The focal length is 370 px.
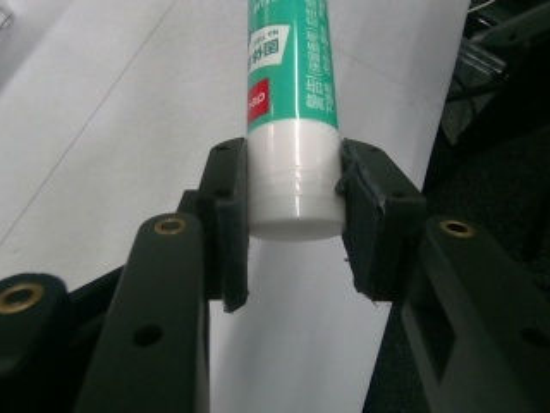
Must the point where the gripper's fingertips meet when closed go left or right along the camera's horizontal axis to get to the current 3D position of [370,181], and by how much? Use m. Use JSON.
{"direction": "right", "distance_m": 0.017}

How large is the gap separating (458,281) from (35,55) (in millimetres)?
245

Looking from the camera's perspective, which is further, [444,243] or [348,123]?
[348,123]

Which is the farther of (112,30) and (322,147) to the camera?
(112,30)

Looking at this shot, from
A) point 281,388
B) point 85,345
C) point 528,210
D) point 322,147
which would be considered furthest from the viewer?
point 528,210

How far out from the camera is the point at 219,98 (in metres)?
0.230

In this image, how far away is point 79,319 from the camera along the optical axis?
0.064 meters

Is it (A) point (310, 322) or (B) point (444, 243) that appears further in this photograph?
(A) point (310, 322)

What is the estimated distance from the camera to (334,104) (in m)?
0.092

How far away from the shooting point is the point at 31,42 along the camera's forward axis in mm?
212

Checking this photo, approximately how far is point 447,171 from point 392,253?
0.773 feet

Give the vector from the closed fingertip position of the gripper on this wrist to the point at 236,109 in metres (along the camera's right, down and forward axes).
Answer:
(-0.027, -0.055, 0.122)

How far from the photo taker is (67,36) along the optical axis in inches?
8.58

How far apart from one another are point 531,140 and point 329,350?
0.747 ft

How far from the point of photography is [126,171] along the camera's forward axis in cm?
20.2

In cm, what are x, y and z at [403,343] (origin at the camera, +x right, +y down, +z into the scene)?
(7.3, 7.8, 21.4)

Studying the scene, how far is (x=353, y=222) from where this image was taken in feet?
0.283

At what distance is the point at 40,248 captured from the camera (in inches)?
7.11

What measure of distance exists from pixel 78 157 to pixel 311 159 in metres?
0.163

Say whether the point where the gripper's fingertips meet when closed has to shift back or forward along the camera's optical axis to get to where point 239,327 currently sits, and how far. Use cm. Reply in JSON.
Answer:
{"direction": "forward", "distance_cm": 8.4}

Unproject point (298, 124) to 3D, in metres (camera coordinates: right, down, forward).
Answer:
(0.005, -0.018, 0.085)

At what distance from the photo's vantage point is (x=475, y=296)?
56 millimetres

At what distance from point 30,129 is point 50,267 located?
7.6 cm

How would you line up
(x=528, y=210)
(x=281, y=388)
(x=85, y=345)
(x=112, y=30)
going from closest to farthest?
(x=85, y=345)
(x=281, y=388)
(x=112, y=30)
(x=528, y=210)

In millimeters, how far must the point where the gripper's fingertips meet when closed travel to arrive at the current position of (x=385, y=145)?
162

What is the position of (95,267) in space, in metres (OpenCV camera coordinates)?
(-0.090, 0.030, 0.184)

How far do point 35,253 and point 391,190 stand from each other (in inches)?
6.97
